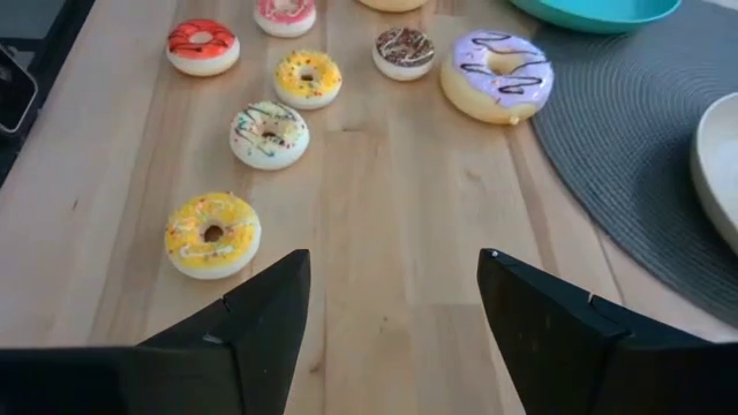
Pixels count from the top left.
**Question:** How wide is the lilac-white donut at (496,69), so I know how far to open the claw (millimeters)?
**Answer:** Maybe 78 mm.

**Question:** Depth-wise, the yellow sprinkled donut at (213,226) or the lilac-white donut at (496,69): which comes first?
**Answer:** The yellow sprinkled donut is closest.

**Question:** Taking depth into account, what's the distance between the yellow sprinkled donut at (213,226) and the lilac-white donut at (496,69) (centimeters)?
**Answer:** Just about 23.0 cm.

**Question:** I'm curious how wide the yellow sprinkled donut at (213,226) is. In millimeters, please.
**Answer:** Something like 48 mm.

